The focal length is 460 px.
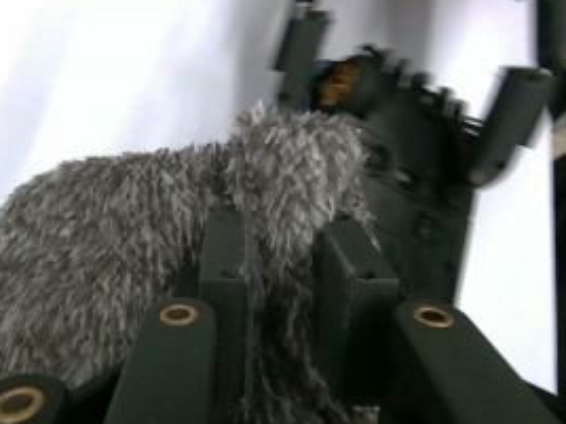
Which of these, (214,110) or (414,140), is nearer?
(414,140)

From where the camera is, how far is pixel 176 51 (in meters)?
0.192

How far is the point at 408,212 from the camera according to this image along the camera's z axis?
0.479 feet

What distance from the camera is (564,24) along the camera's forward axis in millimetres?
142

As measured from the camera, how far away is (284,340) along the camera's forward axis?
8.9 centimetres

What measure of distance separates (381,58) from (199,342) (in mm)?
129

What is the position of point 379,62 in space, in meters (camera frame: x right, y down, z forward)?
(0.032, -0.051, 0.159)

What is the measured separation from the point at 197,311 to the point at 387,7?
0.206m

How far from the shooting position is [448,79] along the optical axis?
22.4 cm

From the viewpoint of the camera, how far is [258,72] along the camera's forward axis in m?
0.200

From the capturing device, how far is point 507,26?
0.244m

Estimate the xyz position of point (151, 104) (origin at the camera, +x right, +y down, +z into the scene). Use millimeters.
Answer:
(-54, -44, 182)

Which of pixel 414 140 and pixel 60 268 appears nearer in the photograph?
pixel 60 268

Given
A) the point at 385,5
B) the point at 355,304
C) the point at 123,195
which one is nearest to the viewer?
the point at 355,304

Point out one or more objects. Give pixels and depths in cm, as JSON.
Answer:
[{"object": "grey fuzzy sock", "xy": [138, 233], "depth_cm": 9.5}]

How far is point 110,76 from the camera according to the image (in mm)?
181

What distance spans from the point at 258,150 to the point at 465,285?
0.433 feet

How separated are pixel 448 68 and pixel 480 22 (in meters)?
0.037
